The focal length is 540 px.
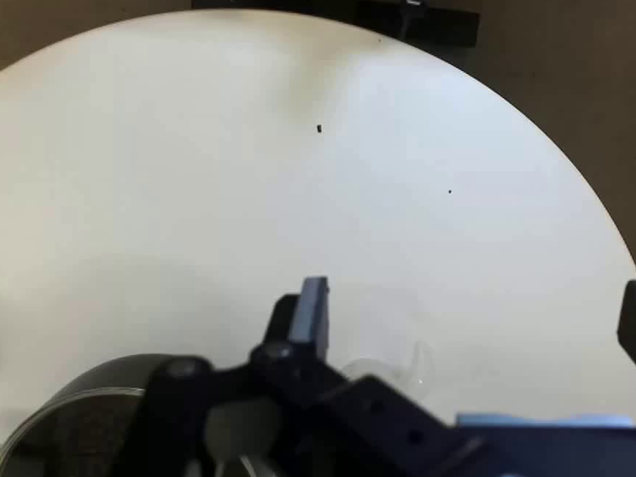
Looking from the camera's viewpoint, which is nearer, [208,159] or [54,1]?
[208,159]

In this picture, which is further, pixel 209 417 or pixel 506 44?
pixel 506 44

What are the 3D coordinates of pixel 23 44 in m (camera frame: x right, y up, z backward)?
(-0.657, 0.437, -1.285)

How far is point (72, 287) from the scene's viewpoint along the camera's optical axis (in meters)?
0.573

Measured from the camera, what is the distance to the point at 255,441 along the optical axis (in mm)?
116

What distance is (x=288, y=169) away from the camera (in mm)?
536

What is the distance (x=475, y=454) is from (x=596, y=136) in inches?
54.91

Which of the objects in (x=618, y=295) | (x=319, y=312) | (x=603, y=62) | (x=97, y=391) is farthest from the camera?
(x=603, y=62)

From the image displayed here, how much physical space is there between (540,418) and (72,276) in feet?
1.681

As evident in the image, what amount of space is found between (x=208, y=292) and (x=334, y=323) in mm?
134

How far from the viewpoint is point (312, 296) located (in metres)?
0.143

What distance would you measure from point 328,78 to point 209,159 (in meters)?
0.140

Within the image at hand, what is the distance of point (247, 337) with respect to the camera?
0.571 metres

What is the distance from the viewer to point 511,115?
51.0 cm

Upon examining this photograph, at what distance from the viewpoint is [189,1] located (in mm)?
1238

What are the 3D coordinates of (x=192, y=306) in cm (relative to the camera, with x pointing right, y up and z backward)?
(-12.8, -7.0, -56.8)

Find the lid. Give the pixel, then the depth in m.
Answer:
(85, 440), 0.580 m

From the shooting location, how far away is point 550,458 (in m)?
0.085
